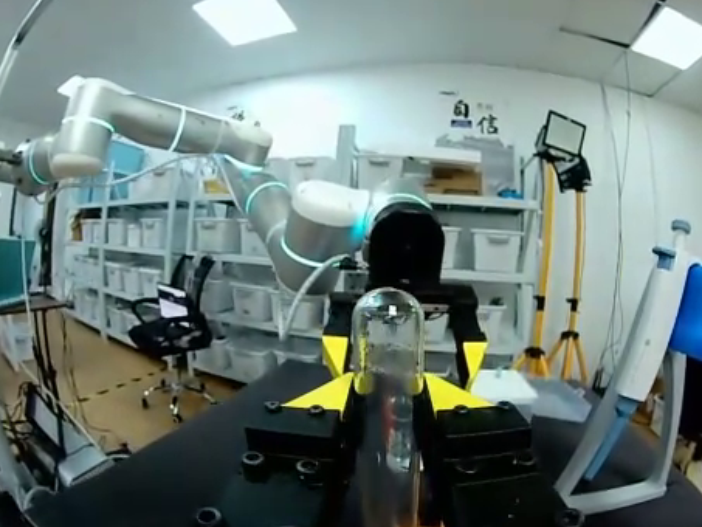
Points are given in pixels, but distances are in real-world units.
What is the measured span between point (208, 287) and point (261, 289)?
1.481 feet

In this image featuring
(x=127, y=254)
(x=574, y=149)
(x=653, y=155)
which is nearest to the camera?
(x=574, y=149)

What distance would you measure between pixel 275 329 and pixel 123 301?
205.2 centimetres

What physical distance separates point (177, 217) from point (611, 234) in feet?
11.200

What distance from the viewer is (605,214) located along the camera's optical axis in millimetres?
1898

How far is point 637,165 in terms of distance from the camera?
5.899ft

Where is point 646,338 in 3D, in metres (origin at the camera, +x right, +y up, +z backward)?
(0.210, -0.057, -0.159)

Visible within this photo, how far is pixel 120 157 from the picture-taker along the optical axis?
2.713 meters

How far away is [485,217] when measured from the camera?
2.116 meters

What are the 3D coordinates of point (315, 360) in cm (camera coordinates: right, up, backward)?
(-23.5, -61.1, -201.1)

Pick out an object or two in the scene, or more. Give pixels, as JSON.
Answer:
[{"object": "tube", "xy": [388, 425]}]

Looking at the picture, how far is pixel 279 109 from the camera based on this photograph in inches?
103.29

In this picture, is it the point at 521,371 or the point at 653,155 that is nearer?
the point at 521,371

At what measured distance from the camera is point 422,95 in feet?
7.501

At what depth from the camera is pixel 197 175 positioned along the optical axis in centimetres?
226.0

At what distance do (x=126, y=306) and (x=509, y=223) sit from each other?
3.493 meters

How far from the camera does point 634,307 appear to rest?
1.808m
